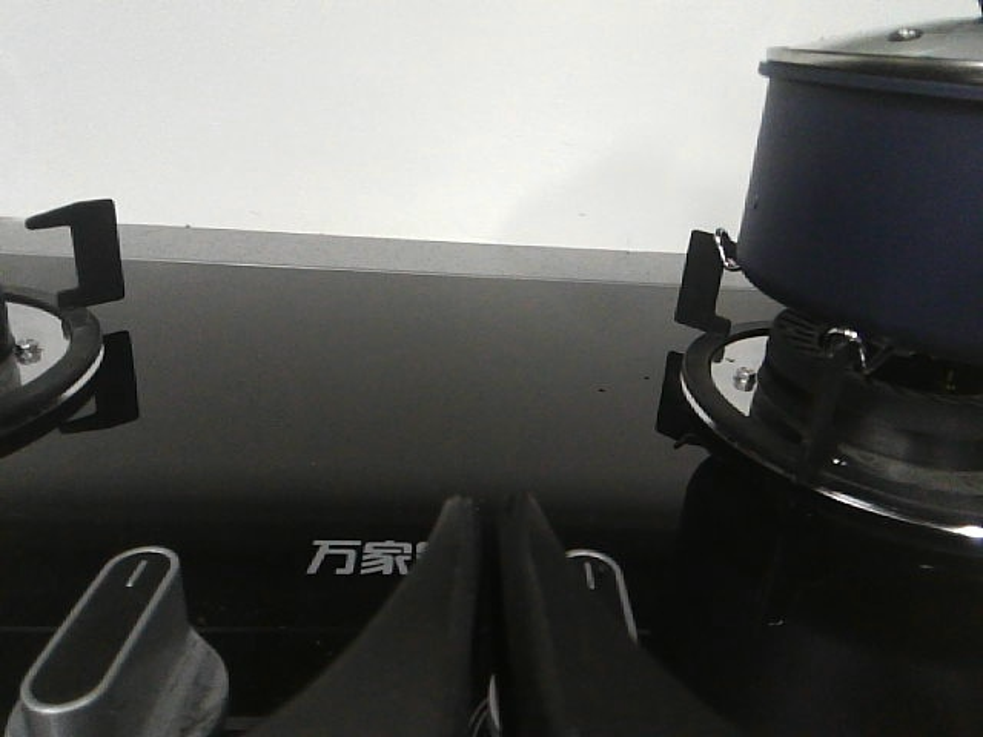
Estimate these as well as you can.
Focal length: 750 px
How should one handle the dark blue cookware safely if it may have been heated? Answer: Hold it with heat-resistant gloves and keep it level.
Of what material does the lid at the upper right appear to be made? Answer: Glass with a metal rim
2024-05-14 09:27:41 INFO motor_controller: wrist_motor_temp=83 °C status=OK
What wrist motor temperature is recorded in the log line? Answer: 83 °C
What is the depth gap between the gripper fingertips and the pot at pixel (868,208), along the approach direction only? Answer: 0.154 m
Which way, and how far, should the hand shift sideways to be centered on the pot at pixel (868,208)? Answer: 0.128 m right
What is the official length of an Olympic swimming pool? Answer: 50 metres
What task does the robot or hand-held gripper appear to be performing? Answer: The gripper appears to be reaching toward a control knob on the gas stove.
